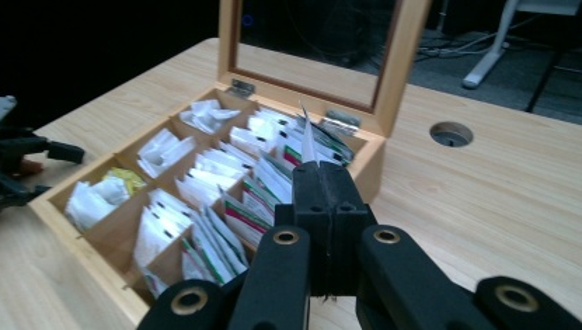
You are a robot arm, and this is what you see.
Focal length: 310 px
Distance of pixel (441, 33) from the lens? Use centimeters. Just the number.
197
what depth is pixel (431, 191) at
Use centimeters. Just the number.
32
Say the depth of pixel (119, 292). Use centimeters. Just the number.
20
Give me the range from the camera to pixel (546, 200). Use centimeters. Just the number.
29
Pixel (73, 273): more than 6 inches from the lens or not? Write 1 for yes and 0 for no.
1
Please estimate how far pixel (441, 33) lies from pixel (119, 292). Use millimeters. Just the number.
2287
